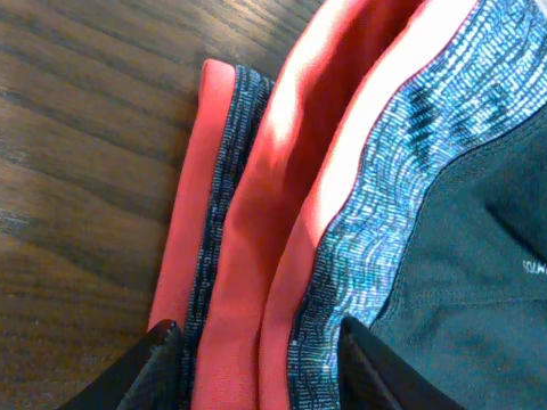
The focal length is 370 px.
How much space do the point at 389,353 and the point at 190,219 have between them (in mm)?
62

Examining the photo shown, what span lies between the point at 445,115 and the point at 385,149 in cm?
1.7

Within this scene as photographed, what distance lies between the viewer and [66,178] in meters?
0.094

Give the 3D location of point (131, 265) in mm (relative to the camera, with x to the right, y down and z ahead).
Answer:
(-40, 17, 101)

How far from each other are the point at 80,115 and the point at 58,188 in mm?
21

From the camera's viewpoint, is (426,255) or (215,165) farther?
(426,255)

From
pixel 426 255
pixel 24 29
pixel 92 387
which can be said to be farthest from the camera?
pixel 426 255

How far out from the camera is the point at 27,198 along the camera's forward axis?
89 mm

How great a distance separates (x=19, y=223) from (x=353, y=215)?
8.4 centimetres

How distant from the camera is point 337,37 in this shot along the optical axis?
10.2 centimetres

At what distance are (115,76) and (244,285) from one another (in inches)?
2.75

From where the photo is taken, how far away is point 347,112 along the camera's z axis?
0.295 feet

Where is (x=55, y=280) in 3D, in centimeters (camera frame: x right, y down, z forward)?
(-5.5, 1.9, 9.0)

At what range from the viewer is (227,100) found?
11.3 cm

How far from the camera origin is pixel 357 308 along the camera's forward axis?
0.354 ft

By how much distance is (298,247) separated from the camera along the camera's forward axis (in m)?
0.096

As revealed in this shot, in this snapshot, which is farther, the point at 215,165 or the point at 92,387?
the point at 215,165

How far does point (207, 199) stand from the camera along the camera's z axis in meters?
0.108

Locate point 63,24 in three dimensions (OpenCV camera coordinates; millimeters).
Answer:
(-58, -50, 98)

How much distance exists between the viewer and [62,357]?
0.089m

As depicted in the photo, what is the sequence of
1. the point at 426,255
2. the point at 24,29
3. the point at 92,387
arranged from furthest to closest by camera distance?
1. the point at 426,255
2. the point at 24,29
3. the point at 92,387

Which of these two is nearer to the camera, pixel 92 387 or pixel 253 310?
pixel 92 387

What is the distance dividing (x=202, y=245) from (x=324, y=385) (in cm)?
5.1
